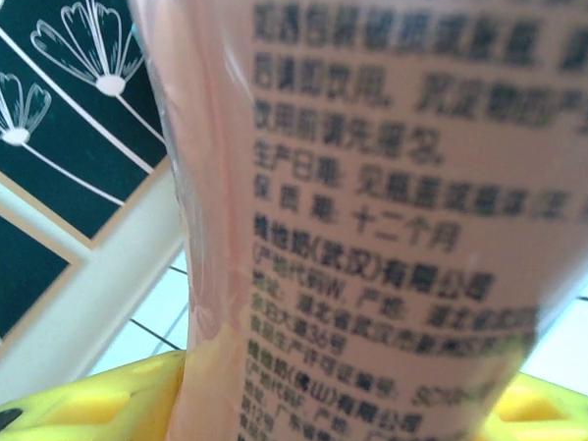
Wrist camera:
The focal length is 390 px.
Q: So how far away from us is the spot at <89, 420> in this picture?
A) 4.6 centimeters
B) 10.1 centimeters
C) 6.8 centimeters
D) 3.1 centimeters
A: C)
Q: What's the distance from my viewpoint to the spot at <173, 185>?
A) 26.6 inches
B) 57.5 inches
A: A)
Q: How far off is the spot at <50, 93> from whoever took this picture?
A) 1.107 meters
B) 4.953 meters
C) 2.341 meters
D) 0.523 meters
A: D)
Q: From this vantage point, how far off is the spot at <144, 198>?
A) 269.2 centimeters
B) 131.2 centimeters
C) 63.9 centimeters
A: C)
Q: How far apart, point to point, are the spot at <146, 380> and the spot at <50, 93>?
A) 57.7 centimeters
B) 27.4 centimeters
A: A)
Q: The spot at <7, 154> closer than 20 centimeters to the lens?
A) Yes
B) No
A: B)
